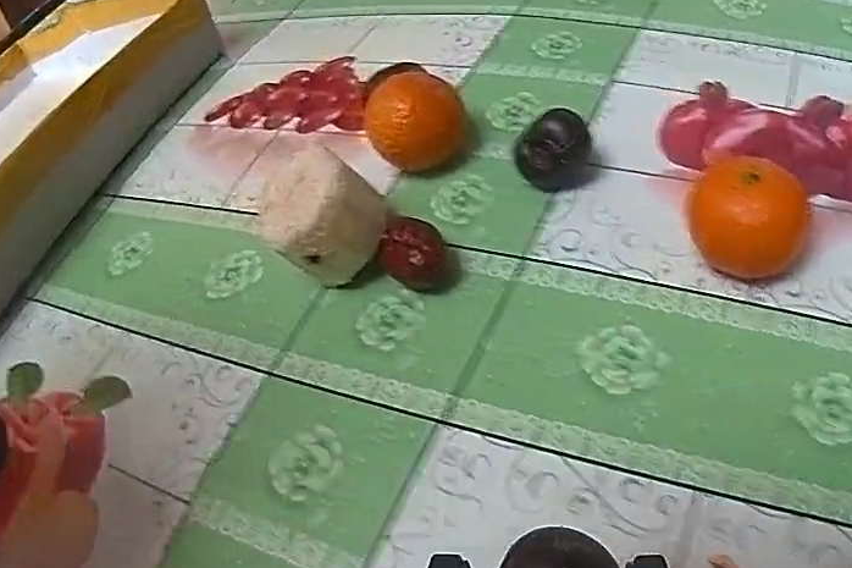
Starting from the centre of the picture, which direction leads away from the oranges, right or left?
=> Left
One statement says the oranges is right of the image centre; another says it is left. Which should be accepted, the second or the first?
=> The first
